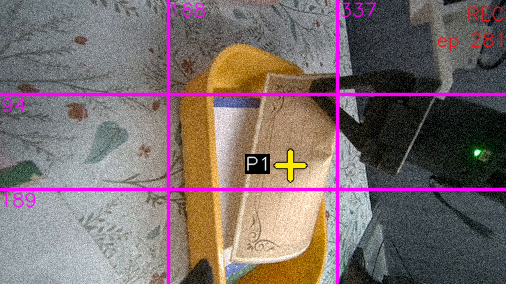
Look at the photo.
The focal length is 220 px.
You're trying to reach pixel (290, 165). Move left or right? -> right
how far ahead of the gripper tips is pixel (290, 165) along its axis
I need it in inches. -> approx. 4.8 in
